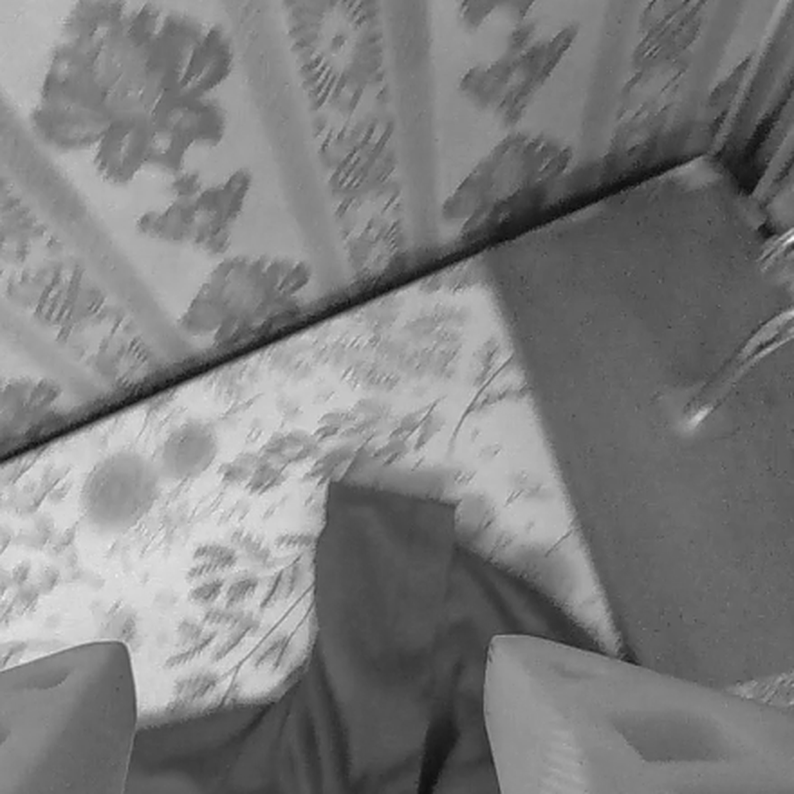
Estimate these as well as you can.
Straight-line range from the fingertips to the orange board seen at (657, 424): 26 cm.
